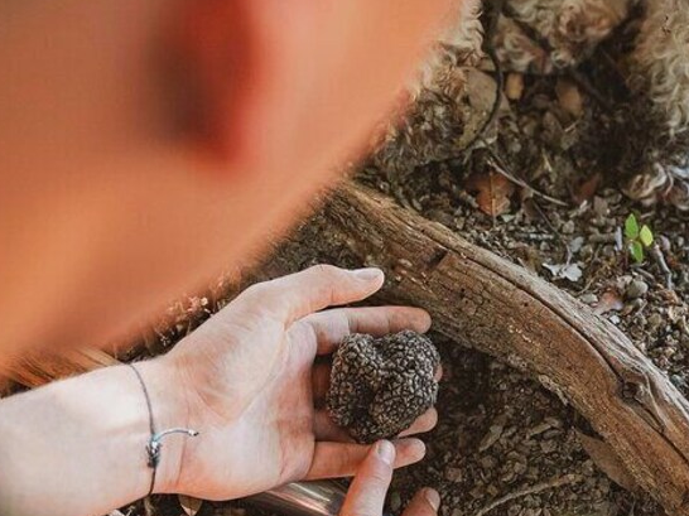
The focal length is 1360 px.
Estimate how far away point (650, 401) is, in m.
0.71
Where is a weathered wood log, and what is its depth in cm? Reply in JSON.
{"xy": [584, 385], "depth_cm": 72.5}
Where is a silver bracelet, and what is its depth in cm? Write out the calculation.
Pixel: (155, 434)
Endpoints: (133, 363), (153, 491)
Size in the image = √((153 - 133)² + (491 - 363)²) = 130 px
Real size ≈ 6.4 cm
Depth = focal length · real size / size in the image = 1360 · 6.4 / 130 = 67.0 cm
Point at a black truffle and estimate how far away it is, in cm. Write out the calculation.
Pixel: (381, 384)
Endpoints: (336, 423), (430, 341)
Size in the image = √((430 - 336)² + (423 - 341)²) = 125 px
Real size ≈ 6.6 cm
Depth = focal length · real size / size in the image = 1360 · 6.6 / 125 = 71.8 cm
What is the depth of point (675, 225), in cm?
82.0
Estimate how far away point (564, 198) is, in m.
0.81
